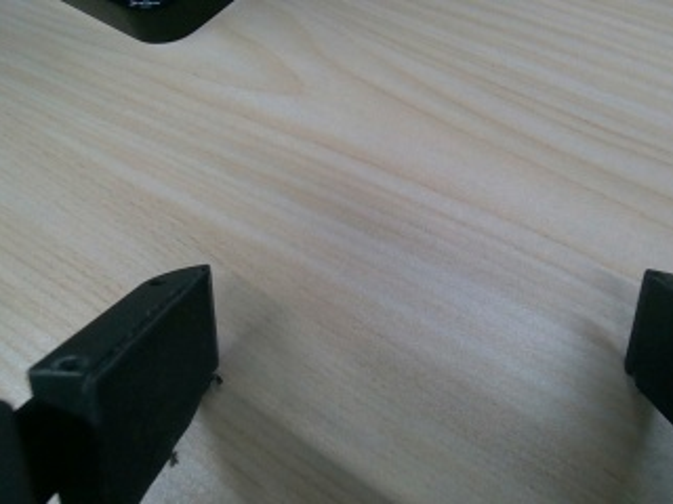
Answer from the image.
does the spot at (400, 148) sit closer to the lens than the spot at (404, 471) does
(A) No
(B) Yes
(A)
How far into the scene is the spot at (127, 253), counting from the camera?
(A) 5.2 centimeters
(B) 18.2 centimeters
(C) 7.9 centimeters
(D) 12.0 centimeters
(D)
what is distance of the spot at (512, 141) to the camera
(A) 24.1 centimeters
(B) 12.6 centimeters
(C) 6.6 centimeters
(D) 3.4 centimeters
(B)
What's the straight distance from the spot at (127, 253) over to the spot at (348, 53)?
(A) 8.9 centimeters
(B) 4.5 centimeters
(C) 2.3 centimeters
(A)
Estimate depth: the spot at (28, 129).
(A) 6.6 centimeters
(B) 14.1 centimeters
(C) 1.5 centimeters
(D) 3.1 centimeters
(B)
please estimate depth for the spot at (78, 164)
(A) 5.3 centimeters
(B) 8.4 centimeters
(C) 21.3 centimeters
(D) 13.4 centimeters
(D)
